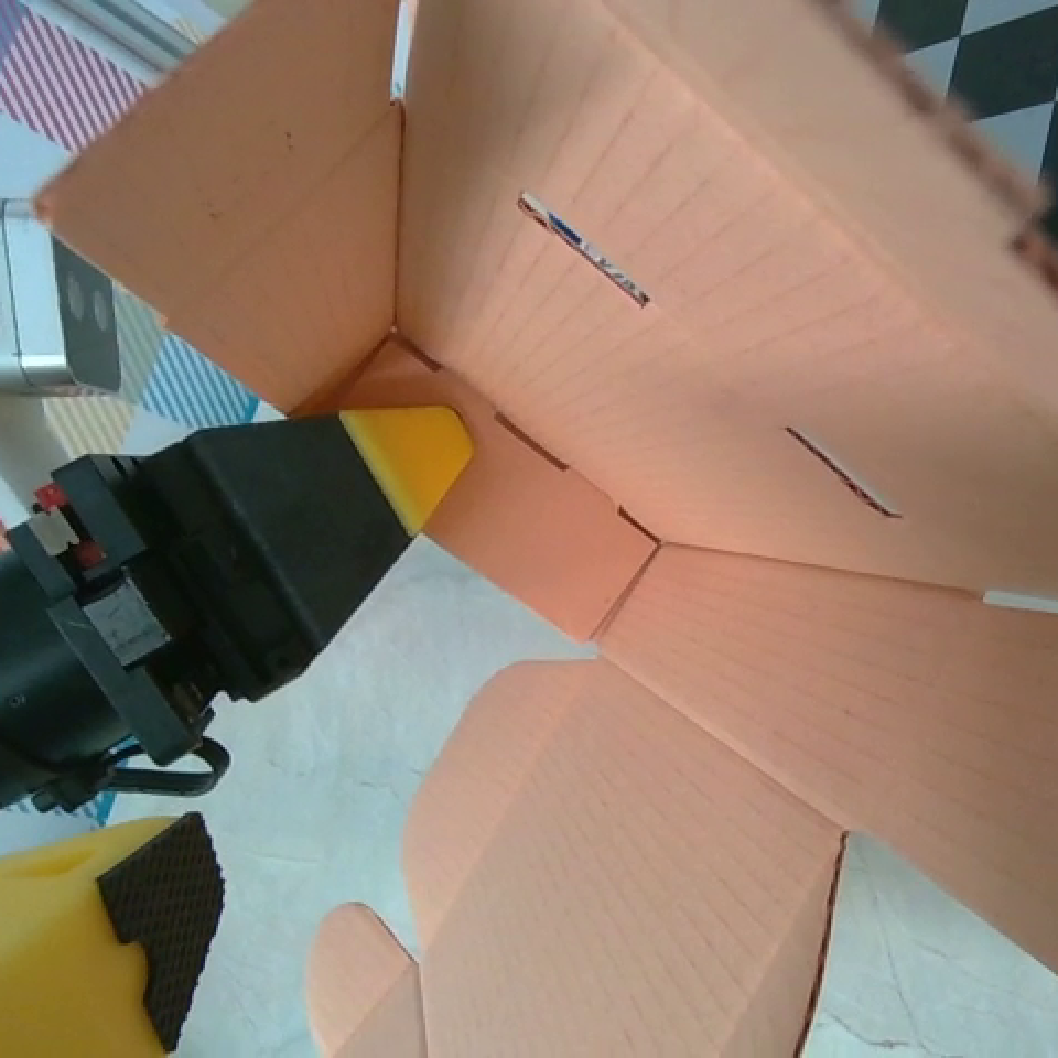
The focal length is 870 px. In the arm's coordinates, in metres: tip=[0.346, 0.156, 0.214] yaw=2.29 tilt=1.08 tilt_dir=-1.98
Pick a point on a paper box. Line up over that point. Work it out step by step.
Paper box: pixel (805, 651)
Going straight down, the gripper lands at: (830, 883)
Offset right in the picture ≈ -0.010 m
Offset up in the picture ≈ 0.042 m
Picture right, in the arm's axes = (cos(yaw), sin(yaw)) = (cos(2.29), sin(2.29)) = (-0.659, 0.752)
Picture up, in the arm's axes = (-sin(yaw), cos(yaw)) = (-0.752, -0.659)
Move = offset right * picture right + offset up * picture up = -0.010 * (-0.659, 0.752) + 0.042 * (-0.752, -0.659) = (-0.025, -0.035) m
Target = tip + move = (0.346, 0.156) + (-0.025, -0.035) = (0.321, 0.121) m
Distance to move = sqrt((-0.025)^2 + (-0.035)^2) = 0.043 m
Lined up to begin with (within 0.02 m)? 0.043 >= 0.02, so no
